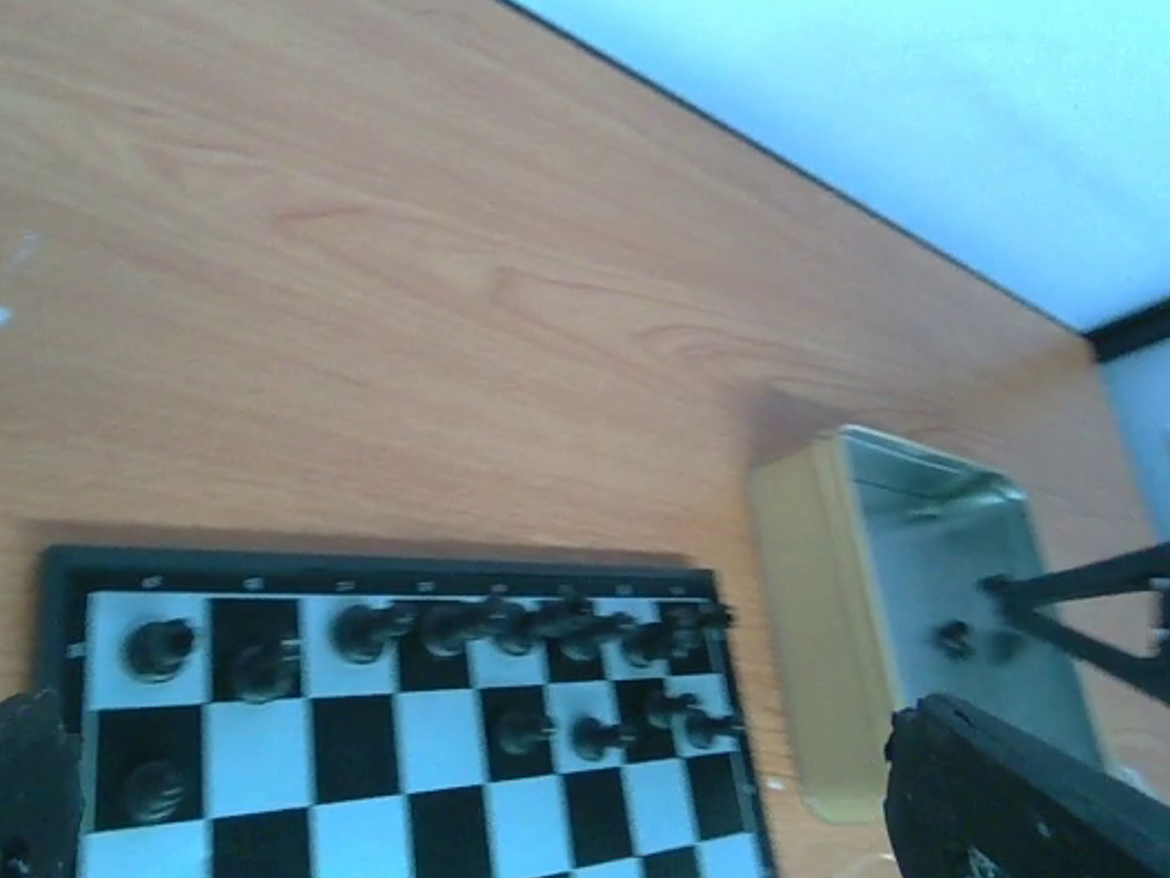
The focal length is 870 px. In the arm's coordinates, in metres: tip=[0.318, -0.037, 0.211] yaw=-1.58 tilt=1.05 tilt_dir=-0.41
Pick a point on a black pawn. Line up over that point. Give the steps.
Black pawn: at (159, 647)
Where the gripper would land: (101, 833)
Error right in the image ≈ 0.004 m
Error up in the image ≈ 0.047 m
Image right, in the arm's axes = (cos(yaw), sin(yaw)) = (cos(-1.58), sin(-1.58)) = (-0.009, -1.000)
Image up, in the arm's axes = (-sin(yaw), cos(yaw)) = (1.000, -0.009)
Move = error right × image right + error up × image up = 0.004 × (-0.009, -1.000) + 0.047 × (1.000, -0.009) = (0.047, -0.004) m
Goal = tip + move = (0.318, -0.037) + (0.047, -0.004) = (0.365, -0.041) m
Length of the move = √(0.047² + (-0.004)²) = 0.047 m
Lined up already (within 0.02 m)? 0.047 ≥ 0.02, so no
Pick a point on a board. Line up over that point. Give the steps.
Board: at (357, 821)
Where the gripper would land: (101, 833)
Error right in the image ≈ 0.074 m
Error up in the image ≈ 0.007 m
Image right, in the arm's axes = (cos(yaw), sin(yaw)) = (cos(-1.58), sin(-1.58)) = (-0.009, -1.000)
Image up, in the arm's axes = (-sin(yaw), cos(yaw)) = (1.000, -0.009)
Move = error right × image right + error up × image up = 0.074 × (-0.009, -1.000) + 0.007 × (1.000, -0.009) = (0.006, -0.074) m
Goal = tip + move = (0.318, -0.037) + (0.006, -0.074) = (0.324, -0.111) m
Length of the move = √(0.006² + (-0.074)²) = 0.074 m
Lined up already (within 0.02 m)? 0.074 ≥ 0.02, so no
